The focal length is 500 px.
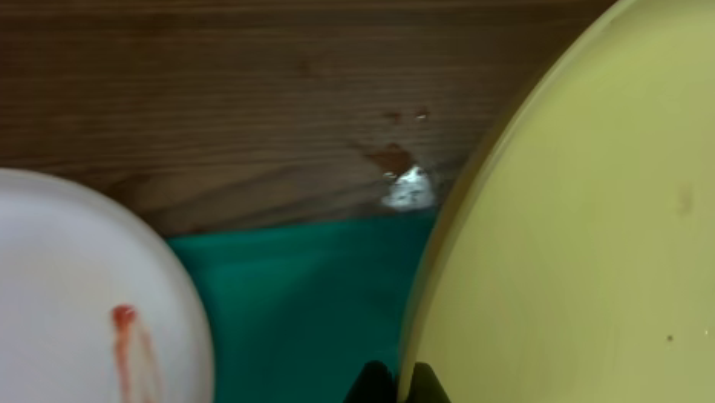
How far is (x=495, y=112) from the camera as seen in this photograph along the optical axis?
0.992 feet

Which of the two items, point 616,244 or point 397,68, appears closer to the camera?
point 616,244

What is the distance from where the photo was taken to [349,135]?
292 mm

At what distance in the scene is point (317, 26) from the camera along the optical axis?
300 mm

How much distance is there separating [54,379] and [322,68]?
21.3 cm

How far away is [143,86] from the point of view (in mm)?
285

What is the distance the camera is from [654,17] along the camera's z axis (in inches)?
3.62

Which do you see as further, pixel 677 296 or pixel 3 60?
pixel 3 60

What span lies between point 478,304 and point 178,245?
20.9 cm

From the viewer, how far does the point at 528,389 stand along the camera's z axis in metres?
0.10

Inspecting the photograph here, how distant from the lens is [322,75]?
29.6 centimetres

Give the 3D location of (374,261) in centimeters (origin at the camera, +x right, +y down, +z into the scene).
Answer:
(1.0, 3.4, 27.8)

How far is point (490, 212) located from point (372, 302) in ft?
0.62

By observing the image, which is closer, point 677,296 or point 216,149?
point 677,296

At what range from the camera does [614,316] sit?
10.3 centimetres

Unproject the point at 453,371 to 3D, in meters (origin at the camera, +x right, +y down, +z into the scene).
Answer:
(0.019, 0.034, 0.098)

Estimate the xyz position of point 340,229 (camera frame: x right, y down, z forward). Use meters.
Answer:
(-0.009, 0.016, 0.279)

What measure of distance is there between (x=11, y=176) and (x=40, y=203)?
0.02 metres

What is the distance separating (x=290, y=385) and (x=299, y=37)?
197 millimetres

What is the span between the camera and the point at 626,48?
0.09 m

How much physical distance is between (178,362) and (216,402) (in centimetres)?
3.0
